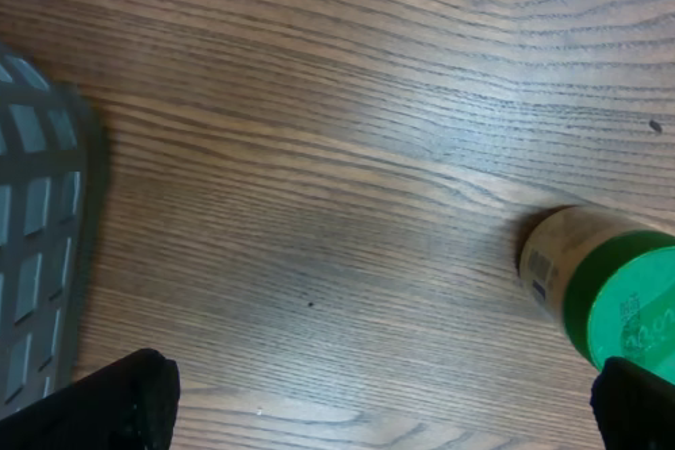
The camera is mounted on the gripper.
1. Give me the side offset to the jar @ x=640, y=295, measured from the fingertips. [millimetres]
For the jar @ x=640, y=295: 103 millimetres right.
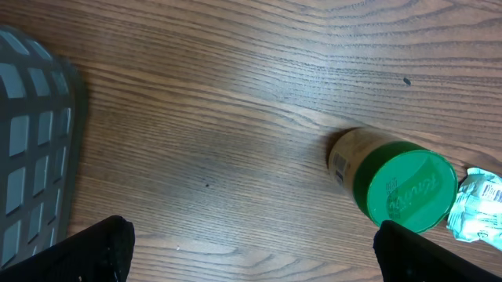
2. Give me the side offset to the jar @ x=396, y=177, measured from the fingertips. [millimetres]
For the jar @ x=396, y=177: 99 millimetres right.
